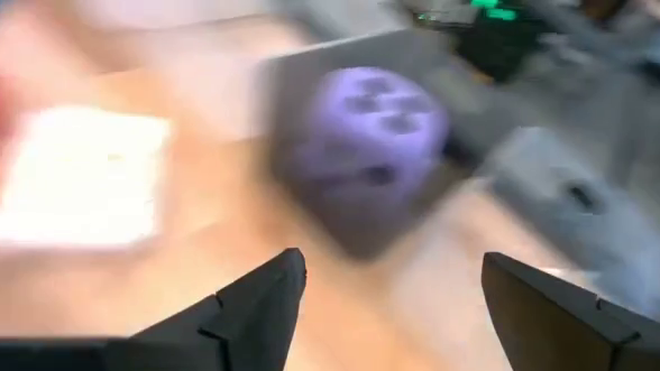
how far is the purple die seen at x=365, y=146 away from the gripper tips The fingertips are 12 centimetres from the purple die seen at x=365, y=146.
